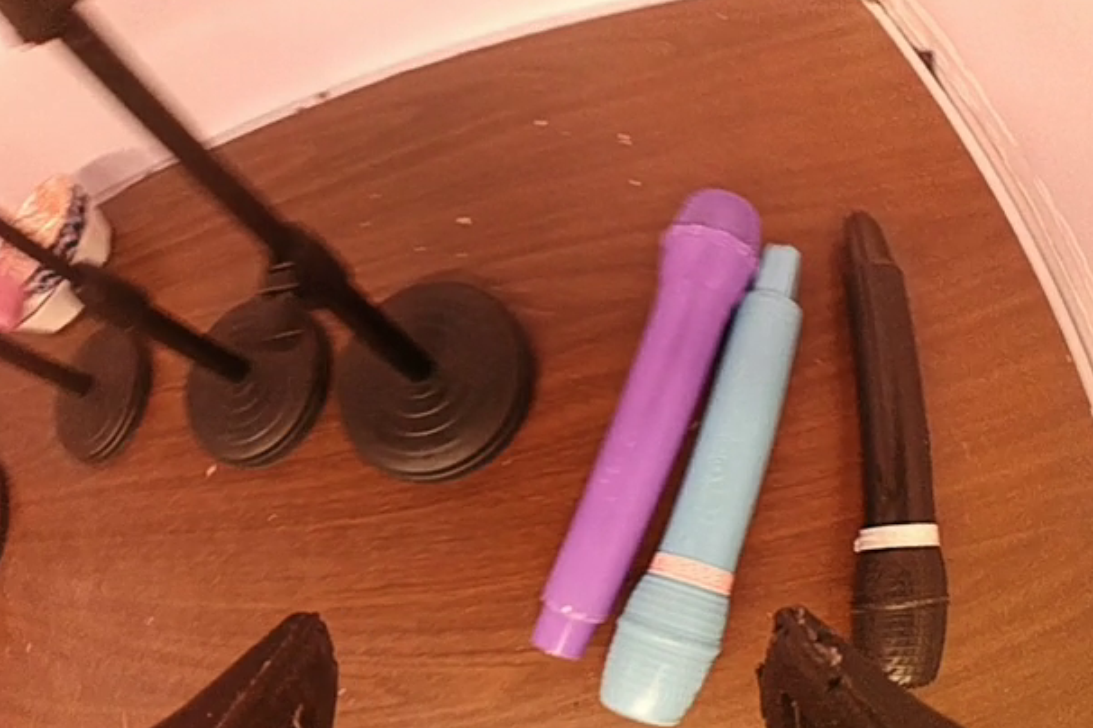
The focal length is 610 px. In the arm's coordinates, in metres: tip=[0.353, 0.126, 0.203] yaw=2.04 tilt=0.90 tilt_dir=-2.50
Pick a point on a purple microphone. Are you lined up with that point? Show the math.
Purple microphone: at (711, 245)
Where the gripper would land if lowered vertically: (633, 620)
Offset right in the image ~ 0.050 m
Offset up in the image ~ 0.164 m
Image right, in the arm's axes = (cos(yaw), sin(yaw)) = (cos(2.04), sin(2.04)) = (-0.452, 0.892)
Image up, in the arm's axes = (-sin(yaw), cos(yaw)) = (-0.892, -0.452)
Move = offset right * image right + offset up * image up = 0.050 * (-0.452, 0.892) + 0.164 * (-0.892, -0.452) = (-0.169, -0.030) m
New position = tip + move = (0.353, 0.126) + (-0.169, -0.030) = (0.184, 0.096) m
Distance to move = sqrt((-0.169)**2 + (-0.030)**2) = 0.172 m
Lined up (within 0.02 m)? 0.172 >= 0.02, so no
